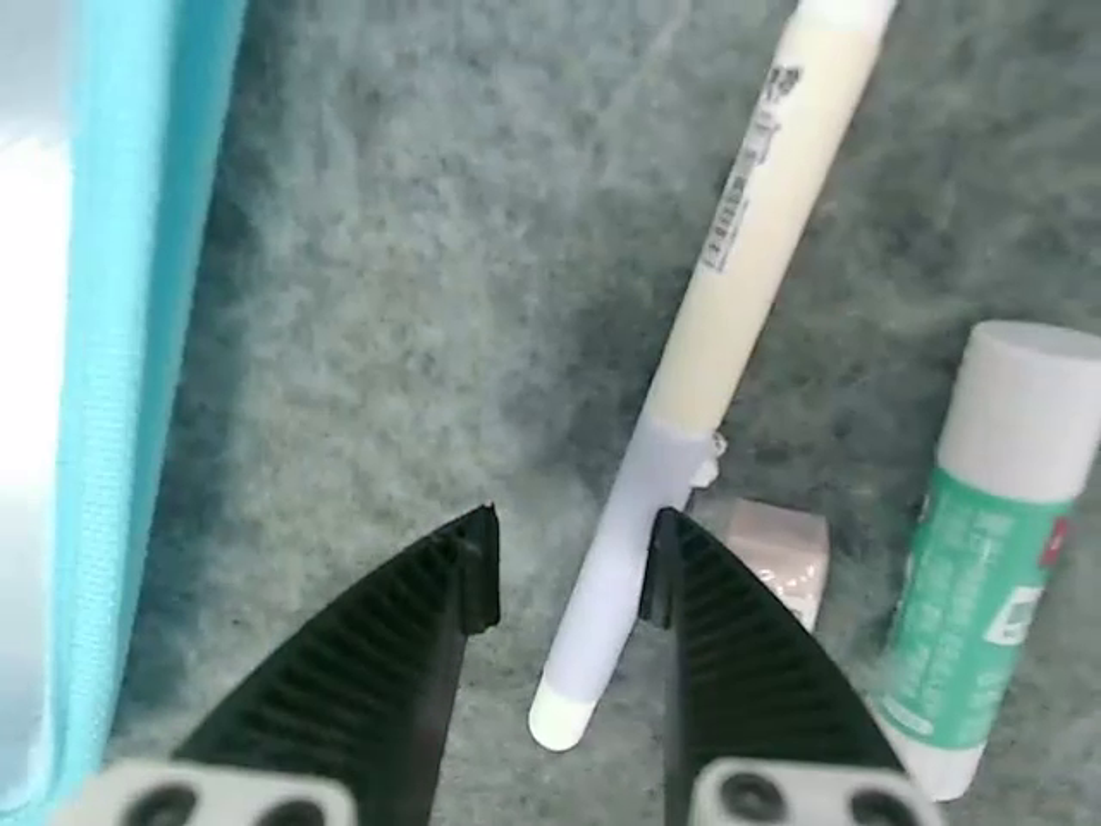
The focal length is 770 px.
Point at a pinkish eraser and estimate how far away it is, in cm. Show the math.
Pixel: (766, 551)
Edge pixels: (735, 555), (826, 575)
Apparent span = sqrt((826 - 735)^2 + (575 - 555)^2) = 93 px
Real span ≈ 1.4 cm
Depth = focal length * real span / apparent span = 770 * 1.4 / 93 = 11.6 cm
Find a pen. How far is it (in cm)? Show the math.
Pixel: (740, 258)
Edge pixels: (662, 351), (738, 381)
Apparent span = sqrt((738 - 662)^2 + (381 - 351)^2) = 82 px
Real span ≈ 1.2 cm
Depth = focal length * real span / apparent span = 770 * 1.2 / 82 = 11.3 cm
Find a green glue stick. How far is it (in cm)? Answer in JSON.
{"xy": [972, 551], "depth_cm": 11.6}
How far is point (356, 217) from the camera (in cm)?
11.6
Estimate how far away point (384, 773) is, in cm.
8.1
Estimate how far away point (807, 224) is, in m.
0.115
